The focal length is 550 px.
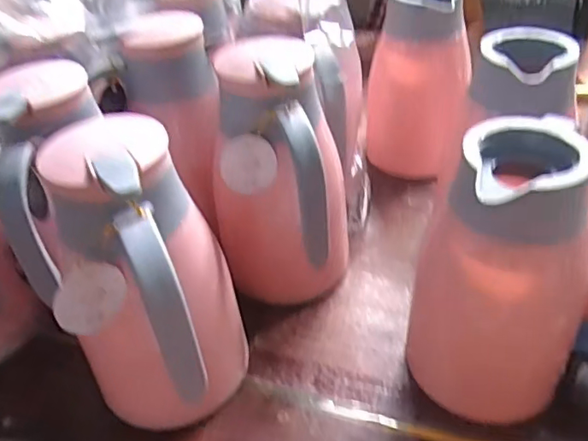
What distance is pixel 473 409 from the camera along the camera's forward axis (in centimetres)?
46.8

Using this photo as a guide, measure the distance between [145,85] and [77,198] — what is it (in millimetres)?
258

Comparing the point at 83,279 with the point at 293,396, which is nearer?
the point at 83,279

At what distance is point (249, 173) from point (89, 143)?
0.158 metres

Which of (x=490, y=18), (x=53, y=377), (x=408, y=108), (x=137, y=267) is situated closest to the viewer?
(x=137, y=267)

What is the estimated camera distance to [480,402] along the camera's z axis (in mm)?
465

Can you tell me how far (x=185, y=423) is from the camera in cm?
47.0

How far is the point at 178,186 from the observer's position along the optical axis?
403 mm

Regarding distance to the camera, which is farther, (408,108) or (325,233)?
(408,108)

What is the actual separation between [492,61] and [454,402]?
0.308 metres

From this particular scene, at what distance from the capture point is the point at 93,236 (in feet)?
1.145

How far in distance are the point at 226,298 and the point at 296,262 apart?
0.382 feet

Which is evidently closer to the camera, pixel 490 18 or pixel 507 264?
pixel 507 264

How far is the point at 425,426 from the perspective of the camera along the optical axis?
467mm

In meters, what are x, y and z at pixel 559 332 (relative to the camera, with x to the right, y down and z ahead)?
(0.207, 0.088, 0.428)

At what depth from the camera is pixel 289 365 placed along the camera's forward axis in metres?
0.527

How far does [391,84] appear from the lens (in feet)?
2.349

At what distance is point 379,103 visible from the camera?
743 millimetres

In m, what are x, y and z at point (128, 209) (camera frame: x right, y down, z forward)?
(-0.107, -0.007, 0.354)

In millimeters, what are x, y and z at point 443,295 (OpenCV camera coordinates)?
(120, 60, 439)

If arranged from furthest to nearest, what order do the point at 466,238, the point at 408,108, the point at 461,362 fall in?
the point at 408,108
the point at 461,362
the point at 466,238

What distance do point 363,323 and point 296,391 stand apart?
0.329 ft

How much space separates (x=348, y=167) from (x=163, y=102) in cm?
21.2
